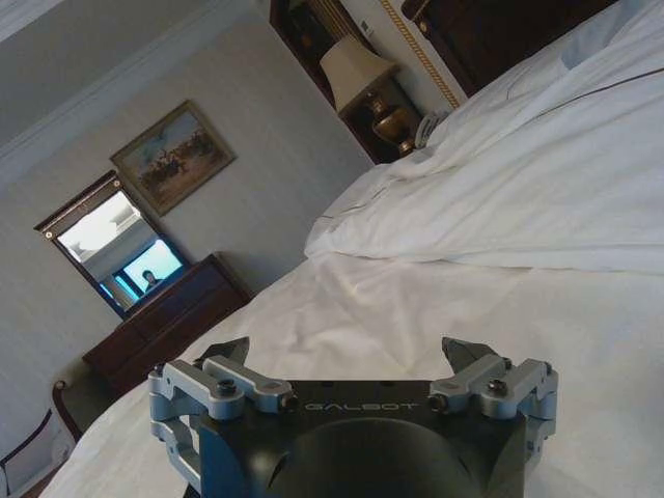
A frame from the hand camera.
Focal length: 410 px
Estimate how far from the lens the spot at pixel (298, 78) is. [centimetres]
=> about 349 centimeters
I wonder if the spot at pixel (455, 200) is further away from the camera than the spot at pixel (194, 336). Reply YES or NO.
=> NO
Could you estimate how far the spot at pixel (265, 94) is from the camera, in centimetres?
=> about 344 centimeters
